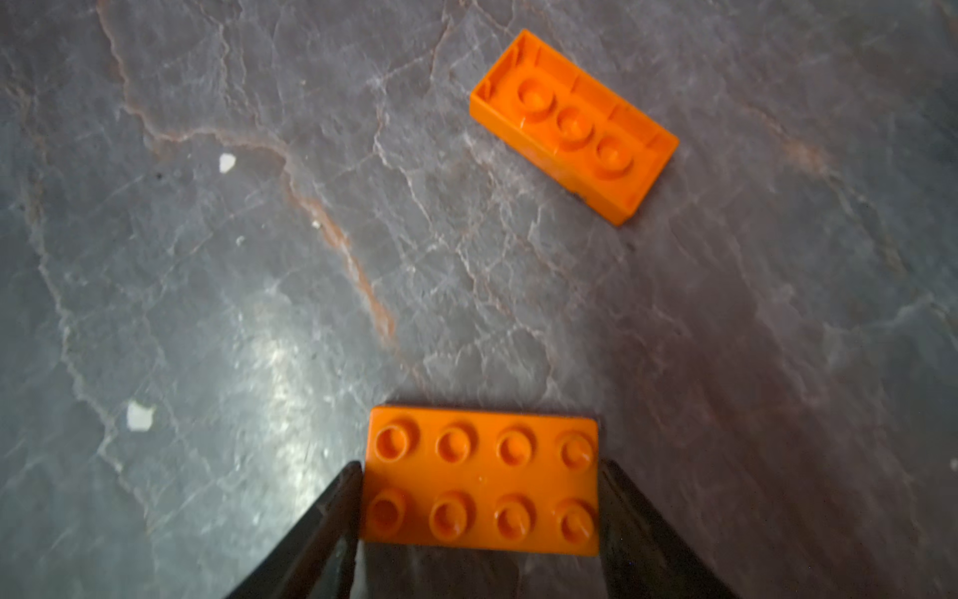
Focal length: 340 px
The depth at the orange lego @ x=554, y=113 is 112mm.
The estimated length of the orange lego @ x=554, y=113 is 63mm.
Measured across, the orange lego @ x=554, y=113 comes to 33mm.
